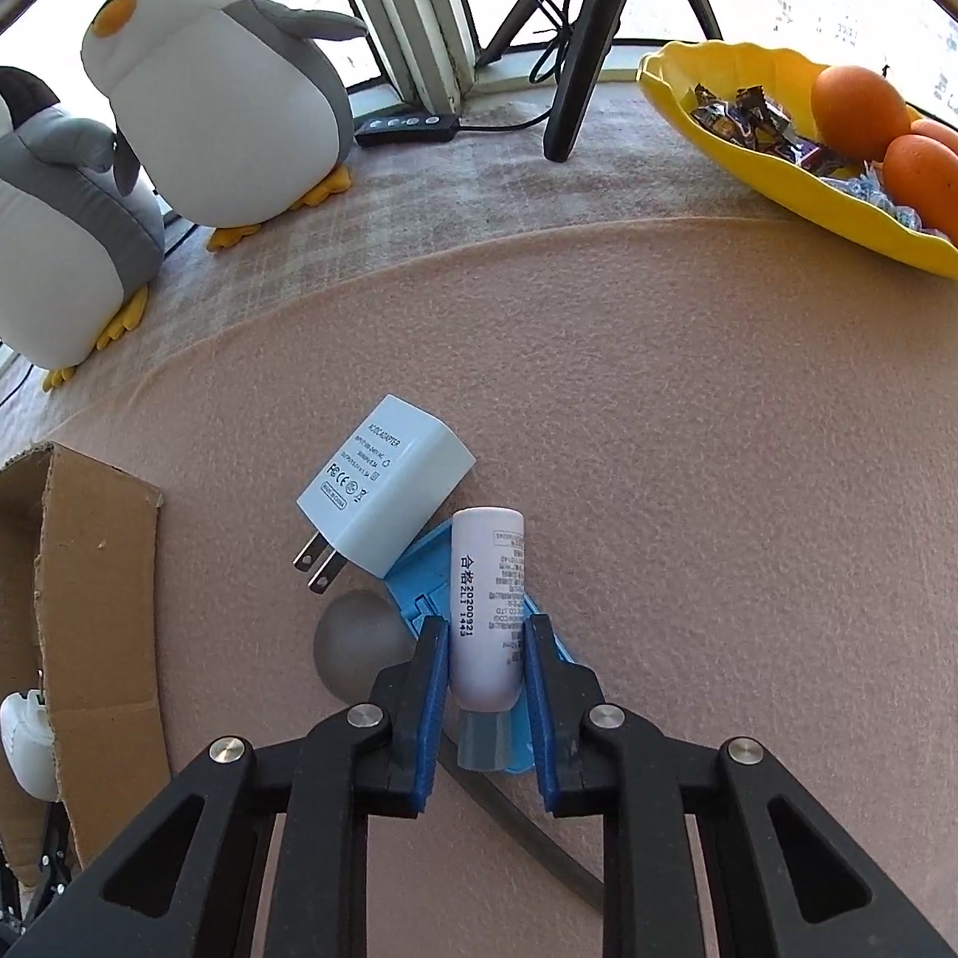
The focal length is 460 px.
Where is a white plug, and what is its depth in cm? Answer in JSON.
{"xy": [402, 463], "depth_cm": 12.3}
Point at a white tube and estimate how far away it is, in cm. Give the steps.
Location: (484, 536)
Endpoints: (487, 507), (487, 712)
Apparent size = 712 - 507 = 205 px
Real size ≈ 5.2 cm
Distance from the camera = focal length * real size / apparent size = 460 * 5.2 / 205 = 11.7 cm
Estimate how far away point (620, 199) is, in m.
0.171
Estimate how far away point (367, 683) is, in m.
0.139
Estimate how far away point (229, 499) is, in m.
0.168
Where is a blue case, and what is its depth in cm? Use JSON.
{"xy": [418, 576], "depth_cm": 14.3}
